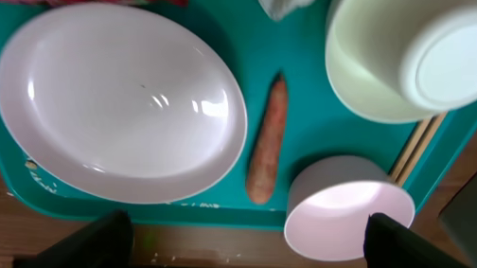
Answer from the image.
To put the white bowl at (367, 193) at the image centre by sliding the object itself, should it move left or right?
Left
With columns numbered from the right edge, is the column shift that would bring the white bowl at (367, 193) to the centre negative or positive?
Positive
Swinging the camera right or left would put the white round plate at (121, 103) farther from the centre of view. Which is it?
Right
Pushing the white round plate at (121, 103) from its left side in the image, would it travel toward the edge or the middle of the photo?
The middle
